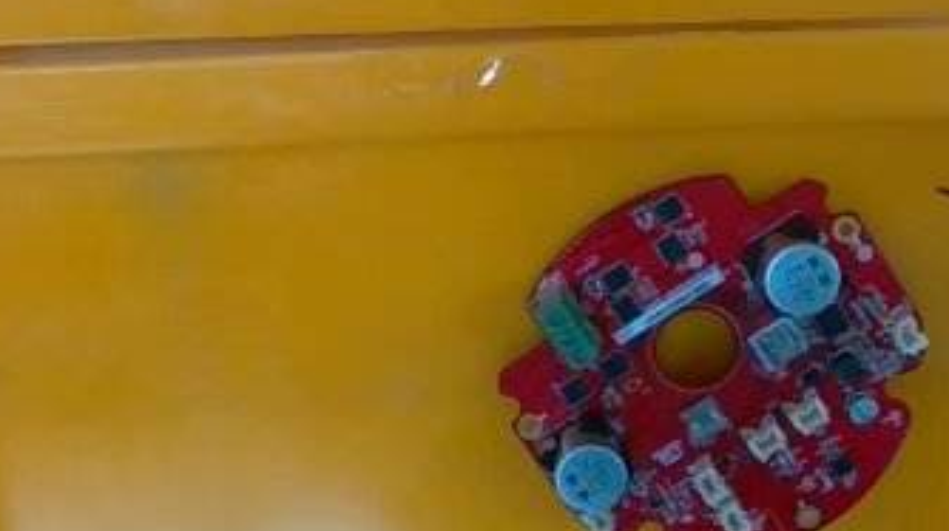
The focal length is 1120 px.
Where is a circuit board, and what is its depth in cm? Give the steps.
Position in the image: (706, 367)
Endpoints: (550, 481), (886, 257)
Span in the image = √((886 − 550)² + (481 − 257)²) = 404 px
Physical span ≈ 8.9 cm
Distance from the camera = focal length × physical span / span in the image = 1120 × 8.9 / 404 = 24.7 cm
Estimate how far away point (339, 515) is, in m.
0.277
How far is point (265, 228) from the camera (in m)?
0.250
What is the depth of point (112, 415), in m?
0.265
